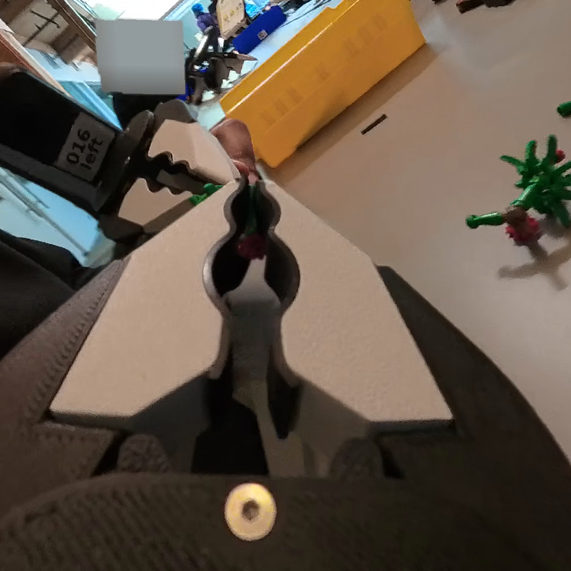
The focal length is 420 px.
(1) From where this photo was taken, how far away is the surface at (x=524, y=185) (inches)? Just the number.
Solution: 8.8
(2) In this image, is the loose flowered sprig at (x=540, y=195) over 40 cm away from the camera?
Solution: No.
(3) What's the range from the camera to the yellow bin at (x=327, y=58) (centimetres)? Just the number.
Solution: 51.4
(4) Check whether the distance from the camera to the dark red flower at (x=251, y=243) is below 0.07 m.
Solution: No.
